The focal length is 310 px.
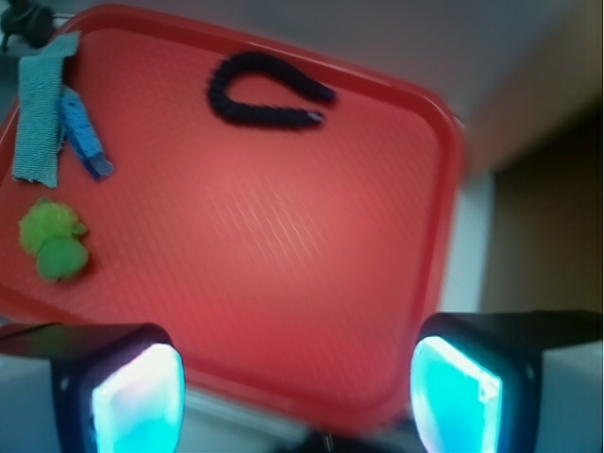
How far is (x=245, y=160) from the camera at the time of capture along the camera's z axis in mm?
273

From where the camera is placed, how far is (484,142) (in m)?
0.271

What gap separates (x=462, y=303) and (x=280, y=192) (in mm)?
184

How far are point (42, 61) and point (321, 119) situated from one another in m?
0.256

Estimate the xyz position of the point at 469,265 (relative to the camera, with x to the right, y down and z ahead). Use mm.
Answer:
(161, 31, 268)

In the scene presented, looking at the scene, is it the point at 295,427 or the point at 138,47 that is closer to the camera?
the point at 295,427

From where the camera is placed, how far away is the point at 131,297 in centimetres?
24.4

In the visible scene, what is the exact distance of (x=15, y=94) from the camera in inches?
10.80

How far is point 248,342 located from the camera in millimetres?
244

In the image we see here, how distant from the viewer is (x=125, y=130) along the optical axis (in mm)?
272

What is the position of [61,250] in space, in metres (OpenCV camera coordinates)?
(-0.165, 0.014, 0.219)

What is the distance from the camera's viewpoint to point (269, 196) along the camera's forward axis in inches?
10.54

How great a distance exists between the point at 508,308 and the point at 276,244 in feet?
0.667

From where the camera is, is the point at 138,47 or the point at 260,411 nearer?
the point at 260,411

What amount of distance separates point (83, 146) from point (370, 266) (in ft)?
0.830

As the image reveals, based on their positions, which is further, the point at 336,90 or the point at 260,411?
the point at 336,90

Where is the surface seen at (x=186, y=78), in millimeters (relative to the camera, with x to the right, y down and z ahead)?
(-94, -143, 285)

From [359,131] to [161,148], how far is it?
0.178 meters

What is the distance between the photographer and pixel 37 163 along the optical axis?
0.822 feet

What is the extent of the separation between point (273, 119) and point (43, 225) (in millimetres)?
201

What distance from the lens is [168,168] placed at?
267mm
